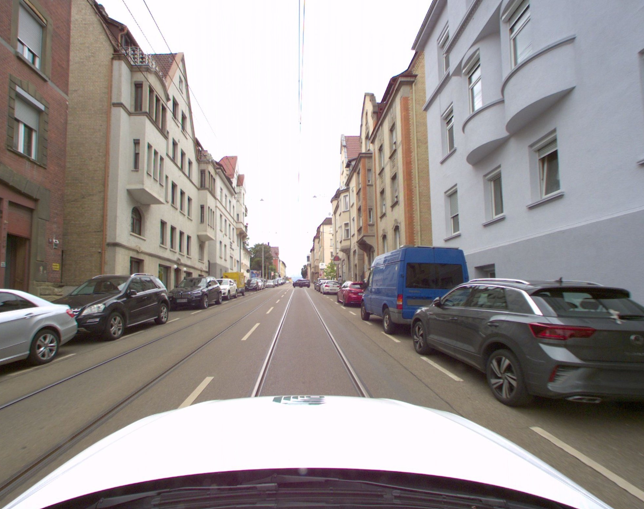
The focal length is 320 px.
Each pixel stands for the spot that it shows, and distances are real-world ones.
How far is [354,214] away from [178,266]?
18.9 meters

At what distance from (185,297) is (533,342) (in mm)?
14747

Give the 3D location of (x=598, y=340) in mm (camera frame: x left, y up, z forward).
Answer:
(-2812, -886, 3481)

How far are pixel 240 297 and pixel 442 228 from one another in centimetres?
1816

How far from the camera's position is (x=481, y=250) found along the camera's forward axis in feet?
35.3

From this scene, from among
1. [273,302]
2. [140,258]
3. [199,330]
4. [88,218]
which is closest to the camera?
[199,330]

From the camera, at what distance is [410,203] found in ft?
59.2

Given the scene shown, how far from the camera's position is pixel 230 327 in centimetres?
954

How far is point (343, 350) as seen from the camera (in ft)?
21.6

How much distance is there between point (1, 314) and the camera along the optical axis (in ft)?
15.4

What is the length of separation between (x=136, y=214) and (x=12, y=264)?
10.2m

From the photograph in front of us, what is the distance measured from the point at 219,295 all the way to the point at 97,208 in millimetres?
7766

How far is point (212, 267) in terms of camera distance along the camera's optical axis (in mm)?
33960

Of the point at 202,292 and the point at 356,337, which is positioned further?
the point at 202,292

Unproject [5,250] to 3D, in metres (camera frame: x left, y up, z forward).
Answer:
(9.77, 0.13, 8.93)

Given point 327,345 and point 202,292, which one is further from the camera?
point 202,292

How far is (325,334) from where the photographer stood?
28.0 ft

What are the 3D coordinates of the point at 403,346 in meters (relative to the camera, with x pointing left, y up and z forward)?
(-1.80, -2.05, 7.22)

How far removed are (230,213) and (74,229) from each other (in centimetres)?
2799

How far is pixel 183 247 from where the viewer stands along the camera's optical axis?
24.3 meters

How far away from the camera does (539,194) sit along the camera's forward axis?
28.9 ft

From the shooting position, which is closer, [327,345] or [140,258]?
[327,345]

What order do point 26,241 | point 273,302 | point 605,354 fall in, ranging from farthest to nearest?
1. point 273,302
2. point 26,241
3. point 605,354
